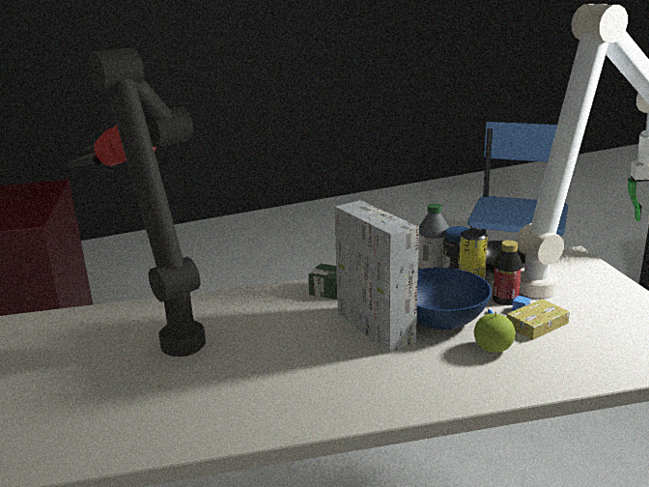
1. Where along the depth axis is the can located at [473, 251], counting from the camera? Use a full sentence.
From the lens, the can located at [473, 251] is about 1.29 metres away.
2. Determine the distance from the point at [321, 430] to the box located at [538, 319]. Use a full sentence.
Measured point to point, the point at [321, 430] and the box located at [538, 319] are 0.48 metres apart.
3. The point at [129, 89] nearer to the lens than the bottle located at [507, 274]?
yes
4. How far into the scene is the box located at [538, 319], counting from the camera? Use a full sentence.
From where the picture was taken, the box located at [538, 319] is about 1.19 metres away.
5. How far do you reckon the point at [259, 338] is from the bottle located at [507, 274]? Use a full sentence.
Measured point to point, the point at [259, 338] and the bottle located at [507, 274] are 0.50 metres apart.
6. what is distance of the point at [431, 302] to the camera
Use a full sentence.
The point at [431, 302] lies at roughly 1.30 metres from the camera.
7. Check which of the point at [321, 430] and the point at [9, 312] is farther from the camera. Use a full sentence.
Checking the point at [321, 430] against the point at [9, 312], the farther from the camera turns out to be the point at [9, 312].
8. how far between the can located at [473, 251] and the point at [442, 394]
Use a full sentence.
Measured in 3D, the distance from the can located at [473, 251] to the point at [442, 394] is 0.36 metres.
